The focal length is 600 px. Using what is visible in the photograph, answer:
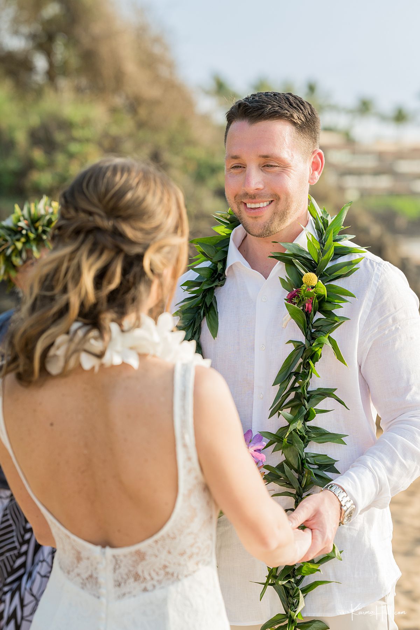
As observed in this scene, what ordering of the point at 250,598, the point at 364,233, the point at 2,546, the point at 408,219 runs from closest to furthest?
the point at 250,598, the point at 2,546, the point at 364,233, the point at 408,219

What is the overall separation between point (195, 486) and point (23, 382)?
0.53m

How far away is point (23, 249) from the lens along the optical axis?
4258mm

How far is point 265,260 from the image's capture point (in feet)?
8.95

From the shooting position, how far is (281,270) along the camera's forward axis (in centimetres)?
262

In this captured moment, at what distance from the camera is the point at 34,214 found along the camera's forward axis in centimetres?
446

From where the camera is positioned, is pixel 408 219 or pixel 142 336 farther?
pixel 408 219

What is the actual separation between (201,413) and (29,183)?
12.4 meters

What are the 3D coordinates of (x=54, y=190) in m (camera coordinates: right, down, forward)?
(-3.30, -2.64, 12.78)

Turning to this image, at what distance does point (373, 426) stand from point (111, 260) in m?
1.45

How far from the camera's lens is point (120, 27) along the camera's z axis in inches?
730

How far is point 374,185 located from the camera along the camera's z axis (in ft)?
198

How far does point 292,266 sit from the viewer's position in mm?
2543

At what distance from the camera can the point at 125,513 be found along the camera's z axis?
159 cm

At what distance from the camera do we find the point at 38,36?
19141mm

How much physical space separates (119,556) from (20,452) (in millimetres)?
390

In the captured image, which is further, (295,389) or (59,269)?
(295,389)

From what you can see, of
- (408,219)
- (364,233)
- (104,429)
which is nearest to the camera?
(104,429)

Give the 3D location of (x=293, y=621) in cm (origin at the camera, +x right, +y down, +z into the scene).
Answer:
(31, 115, 226)

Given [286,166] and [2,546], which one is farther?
[2,546]

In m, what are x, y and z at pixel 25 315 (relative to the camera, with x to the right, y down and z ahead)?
(-0.49, 0.00, 1.60)

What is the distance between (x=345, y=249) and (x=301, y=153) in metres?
0.47

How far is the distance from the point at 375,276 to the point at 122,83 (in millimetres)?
17576
